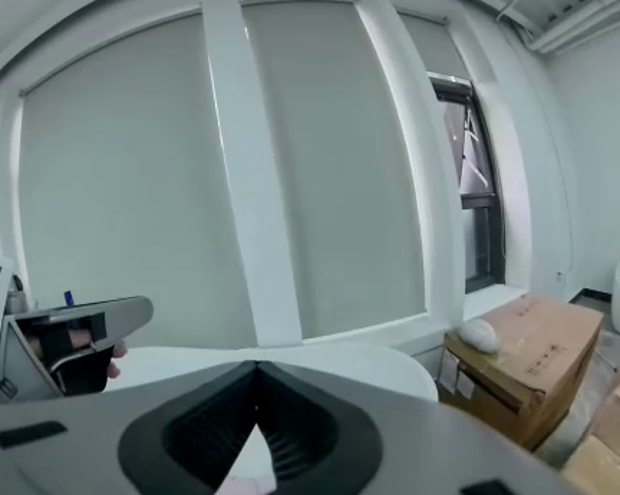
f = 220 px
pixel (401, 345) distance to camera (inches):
40.2
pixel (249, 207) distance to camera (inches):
34.4
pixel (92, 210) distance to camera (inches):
31.7
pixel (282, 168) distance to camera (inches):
40.8
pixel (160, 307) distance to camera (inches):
36.9
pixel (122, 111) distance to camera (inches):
31.7
